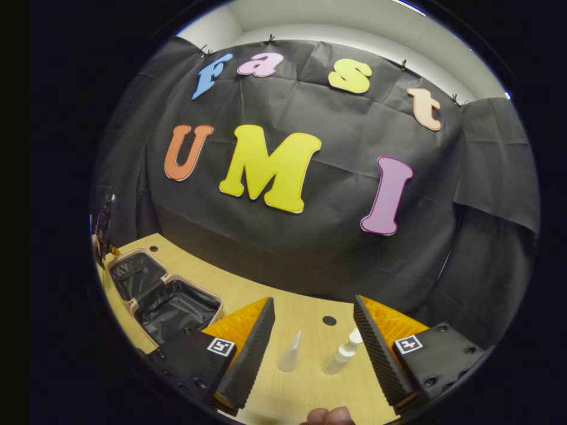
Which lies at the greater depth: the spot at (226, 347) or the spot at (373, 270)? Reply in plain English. Farther: the spot at (373, 270)
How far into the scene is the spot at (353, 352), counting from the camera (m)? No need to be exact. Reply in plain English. Maybe 0.30 m.
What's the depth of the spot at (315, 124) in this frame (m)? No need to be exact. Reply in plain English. It's 0.67 m away.
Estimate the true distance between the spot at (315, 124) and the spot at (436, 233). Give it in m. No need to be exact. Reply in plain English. About 0.72 m.
